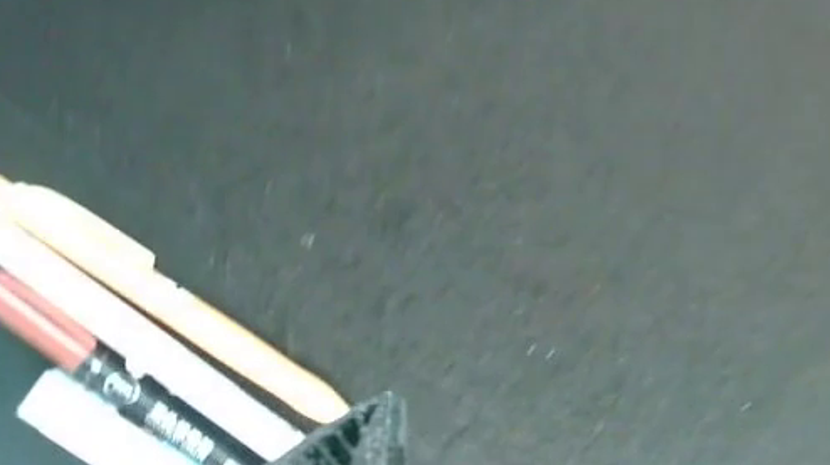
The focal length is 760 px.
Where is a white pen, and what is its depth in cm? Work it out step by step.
Position in the image: (152, 353)
Edges: (121, 354), (147, 319)
Span in the image = sqrt((147 - 121)^2 + (354 - 319)^2) = 44 px
Real span ≈ 1.5 cm
Distance = focal length * real span / span in the image = 760 * 1.5 / 44 = 25.9 cm
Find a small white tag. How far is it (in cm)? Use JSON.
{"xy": [74, 418], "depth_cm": 26.0}
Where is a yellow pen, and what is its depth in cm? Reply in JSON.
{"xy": [89, 242], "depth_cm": 26.2}
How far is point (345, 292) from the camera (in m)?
0.28
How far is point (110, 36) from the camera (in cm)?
26.4
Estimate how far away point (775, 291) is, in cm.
30.6
